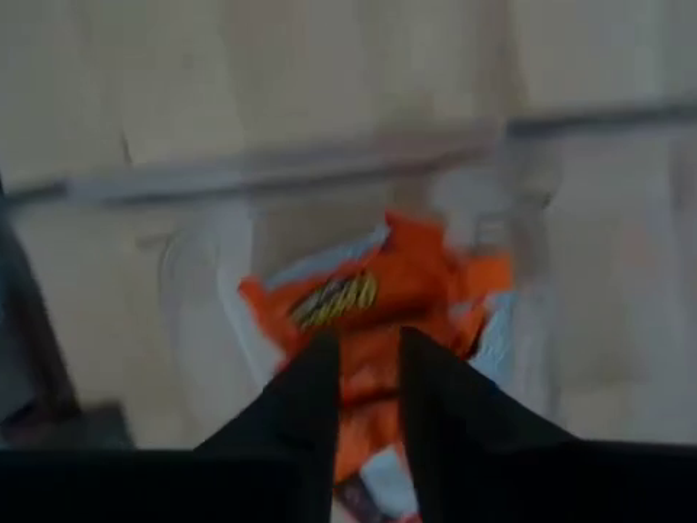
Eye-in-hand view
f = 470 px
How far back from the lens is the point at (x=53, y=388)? Somewhere near 19.5cm.
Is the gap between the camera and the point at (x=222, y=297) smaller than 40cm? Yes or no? Yes.
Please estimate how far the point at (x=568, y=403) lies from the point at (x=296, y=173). Around 13.2cm, point to point.
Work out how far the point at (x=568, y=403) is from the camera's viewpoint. It's 18.2cm away.
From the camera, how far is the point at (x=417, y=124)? About 16.7cm.
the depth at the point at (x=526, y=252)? The depth is 17.2cm.
